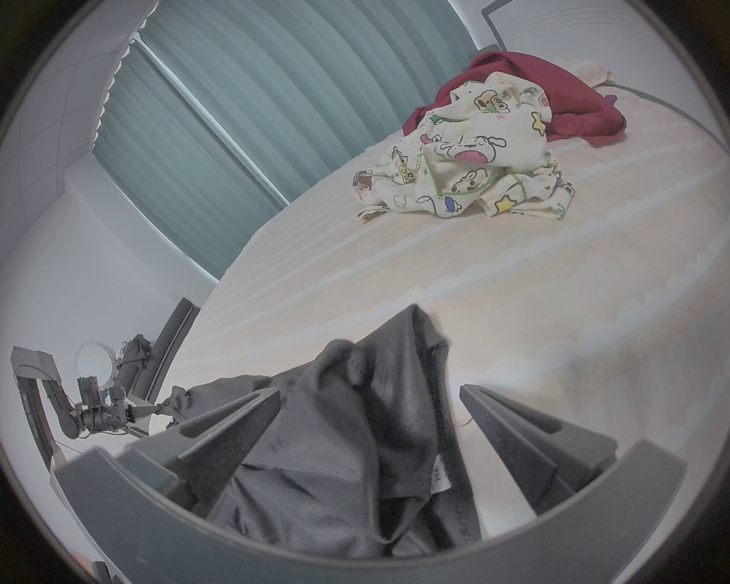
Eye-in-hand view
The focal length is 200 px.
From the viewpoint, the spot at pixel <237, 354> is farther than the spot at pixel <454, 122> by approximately 10.6 cm.
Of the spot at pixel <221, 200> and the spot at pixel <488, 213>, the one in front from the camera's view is the spot at pixel <488, 213>.
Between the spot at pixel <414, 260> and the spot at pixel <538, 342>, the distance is 12.9 cm.
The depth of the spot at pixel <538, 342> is 9.0 cm.
